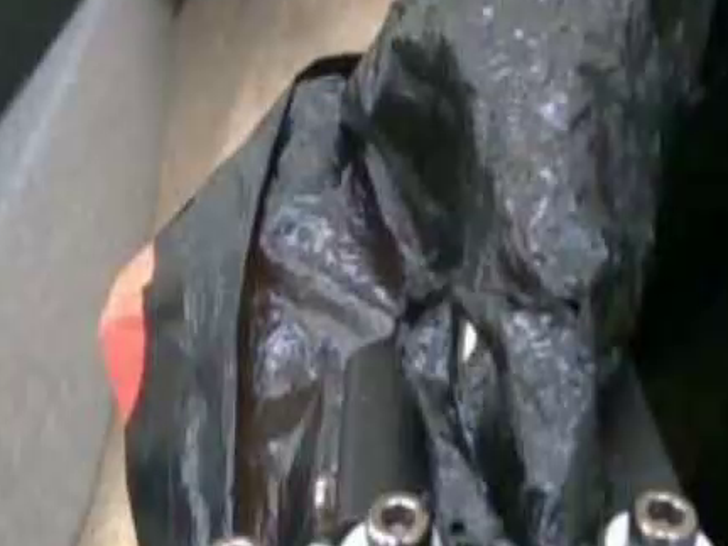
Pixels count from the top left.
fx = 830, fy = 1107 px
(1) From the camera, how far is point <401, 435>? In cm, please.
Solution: 10.8
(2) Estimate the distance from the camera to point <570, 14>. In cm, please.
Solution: 11.7
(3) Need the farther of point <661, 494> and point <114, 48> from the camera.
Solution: point <114, 48>
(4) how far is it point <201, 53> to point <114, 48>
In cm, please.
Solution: 31.0
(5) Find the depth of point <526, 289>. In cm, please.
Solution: 10.4
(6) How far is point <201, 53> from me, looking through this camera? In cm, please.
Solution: 109.3
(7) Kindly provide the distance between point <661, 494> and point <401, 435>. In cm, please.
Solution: 3.3
